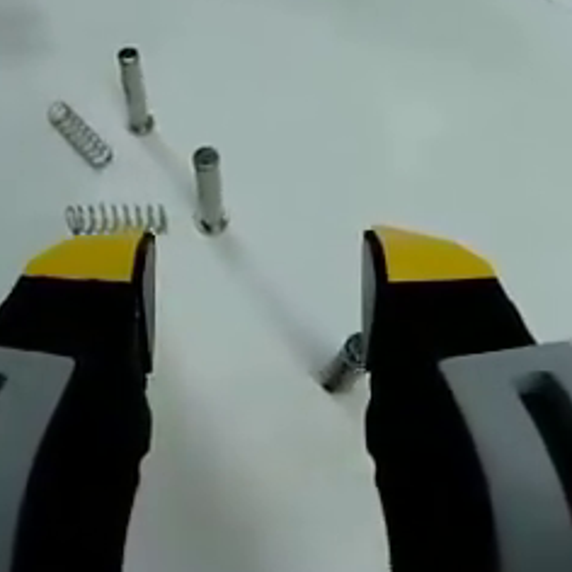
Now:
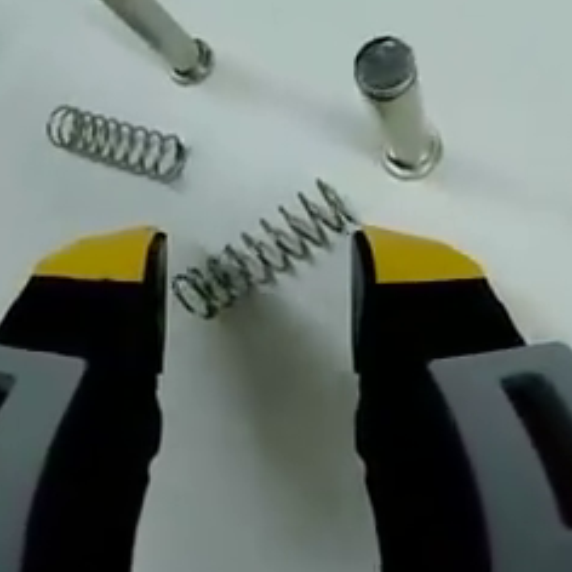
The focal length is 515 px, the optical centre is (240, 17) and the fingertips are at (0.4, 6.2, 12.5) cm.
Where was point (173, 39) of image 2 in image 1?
[138, 108]
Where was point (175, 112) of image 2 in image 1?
[118, 139]
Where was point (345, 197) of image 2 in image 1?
[167, 219]
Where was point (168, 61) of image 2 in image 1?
[129, 115]
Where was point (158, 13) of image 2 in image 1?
[140, 92]
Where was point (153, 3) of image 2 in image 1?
[140, 86]
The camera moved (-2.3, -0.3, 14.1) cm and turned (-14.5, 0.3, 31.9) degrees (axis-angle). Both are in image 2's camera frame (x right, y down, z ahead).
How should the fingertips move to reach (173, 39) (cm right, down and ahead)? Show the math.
Match in image 1: (138, 108)
Lens distortion: too large to triangulate
Estimated depth ~ 16.2 cm
Right of the camera = (x - centre x) * depth / focal length = (173 - 240) * 16.2 / 515 = -2.1 cm
Down from the camera = (y - centre y) * depth / focal length = (39 - 17) * 16.2 / 515 = 0.7 cm
Offset = (right, down, depth) - fingertips = (-2.1, 0.7, 16.2) - (0.4, 6.2, 12.5) = (-2.5, -5.5, 3.7) cm
If I closed now, would that point be between the fingertips? no
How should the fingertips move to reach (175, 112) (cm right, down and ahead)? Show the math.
Match in image 1: (118, 139)
Lens distortion: too large to triangulate
Estimated depth ~ 17.1 cm
Right of the camera = (x - centre x) * depth / focal length = (175 - 240) * 17.1 / 515 = -2.2 cm
Down from the camera = (y - centre y) * depth / focal length = (112 - 17) * 17.1 / 515 = 3.2 cm
Offset = (right, down, depth) - fingertips = (-2.2, 3.2, 17.1) - (0.4, 6.2, 12.5) = (-2.6, -3.0, 4.6) cm
If I closed now, would that point be between the fingertips? no
